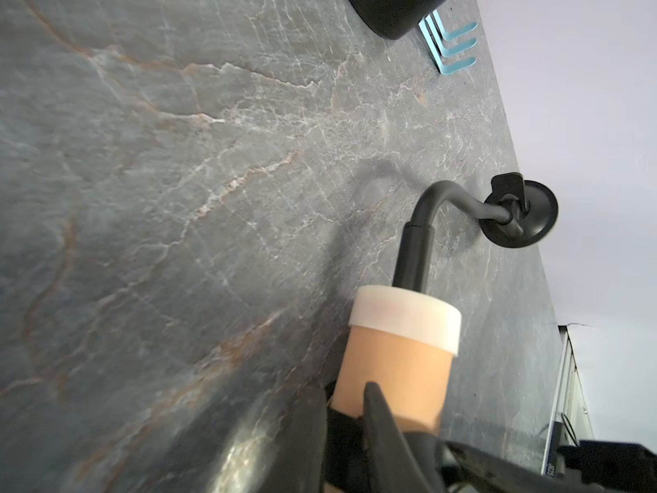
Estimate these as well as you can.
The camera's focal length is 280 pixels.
proximity winner the surface at column 398, row 468 vs the surface at column 364, row 99 - The surface at column 398, row 468
distance from camera to the surface at column 499, row 112 - 42.4 cm
distance from camera to the surface at column 329, row 65 - 16.5 cm
closer one (the surface at column 514, row 251, the surface at column 271, row 373) - The surface at column 271, row 373
measured distance the surface at column 364, row 99 to the surface at column 271, row 373 - 16.5 cm
the surface at column 272, row 222 depth - 12.3 cm
3D dist the surface at column 398, row 468 to the surface at column 499, row 112 - 50.4 cm
the surface at column 272, row 222–the surface at column 329, row 65 distance - 10.4 cm
